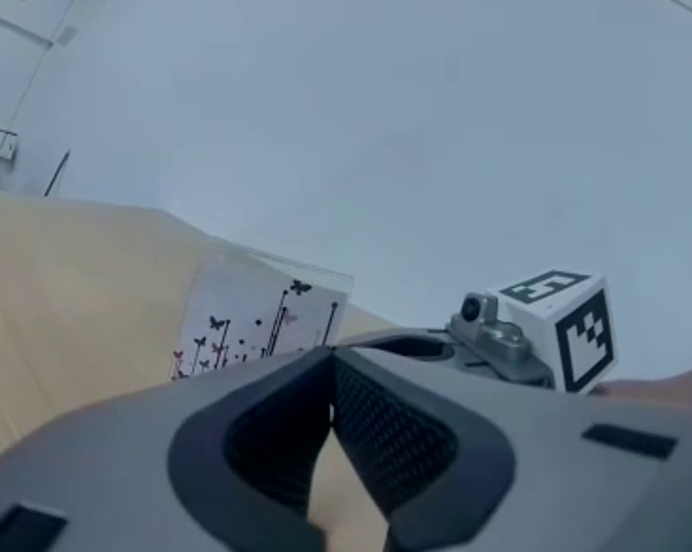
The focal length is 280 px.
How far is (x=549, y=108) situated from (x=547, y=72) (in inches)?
4.45

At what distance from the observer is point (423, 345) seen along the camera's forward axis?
0.740 feet

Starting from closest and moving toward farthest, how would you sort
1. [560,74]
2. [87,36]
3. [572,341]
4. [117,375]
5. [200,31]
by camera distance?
1. [572,341]
2. [117,375]
3. [560,74]
4. [200,31]
5. [87,36]

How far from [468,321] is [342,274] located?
0.610 meters

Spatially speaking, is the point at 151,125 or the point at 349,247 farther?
the point at 151,125

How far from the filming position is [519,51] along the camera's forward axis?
0.583 metres

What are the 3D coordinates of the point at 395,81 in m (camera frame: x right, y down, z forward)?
(0.153, -0.551, 0.688)

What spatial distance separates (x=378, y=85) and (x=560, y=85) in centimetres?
53.7

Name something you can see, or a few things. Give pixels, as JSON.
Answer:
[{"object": "card", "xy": [259, 324]}]

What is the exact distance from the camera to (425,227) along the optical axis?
744mm

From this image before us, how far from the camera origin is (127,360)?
29.7 centimetres

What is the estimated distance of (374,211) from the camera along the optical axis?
0.772 metres

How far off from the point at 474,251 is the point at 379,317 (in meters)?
0.310

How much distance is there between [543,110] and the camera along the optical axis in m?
0.605

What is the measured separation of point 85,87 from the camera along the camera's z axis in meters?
1.054

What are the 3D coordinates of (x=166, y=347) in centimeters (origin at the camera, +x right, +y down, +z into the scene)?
(-24.0, 10.8, 35.5)

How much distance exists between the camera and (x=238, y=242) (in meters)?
0.898
